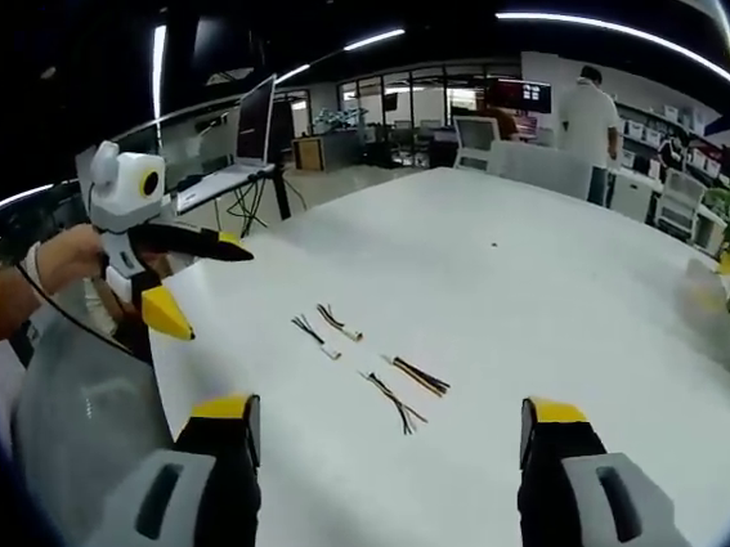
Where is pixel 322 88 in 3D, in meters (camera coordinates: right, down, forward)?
(-1.079, -4.388, 5.247)

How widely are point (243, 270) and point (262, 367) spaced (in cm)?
25.8

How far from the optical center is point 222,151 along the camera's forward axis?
4.687 m

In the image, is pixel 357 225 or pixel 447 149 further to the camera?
pixel 447 149

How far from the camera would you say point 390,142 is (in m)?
4.702

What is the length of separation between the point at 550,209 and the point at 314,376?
74.4 centimetres

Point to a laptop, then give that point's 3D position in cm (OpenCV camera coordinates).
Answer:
(256, 121), at (-30.3, -41.6, 61.5)

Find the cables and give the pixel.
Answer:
[376, 381]

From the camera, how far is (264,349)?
1.042ft

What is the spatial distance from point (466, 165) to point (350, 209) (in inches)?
73.72

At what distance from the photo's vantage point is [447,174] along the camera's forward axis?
0.990m

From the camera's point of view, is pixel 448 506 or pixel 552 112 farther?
pixel 552 112

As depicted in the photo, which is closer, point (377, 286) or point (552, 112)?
point (377, 286)

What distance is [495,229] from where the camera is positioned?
533 mm

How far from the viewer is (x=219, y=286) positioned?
45.7cm

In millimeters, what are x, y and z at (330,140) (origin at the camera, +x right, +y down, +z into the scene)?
(-662, -2419, 4485)

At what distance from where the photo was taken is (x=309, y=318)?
0.360 meters

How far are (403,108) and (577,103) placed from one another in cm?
401.0

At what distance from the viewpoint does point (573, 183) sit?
0.724 m
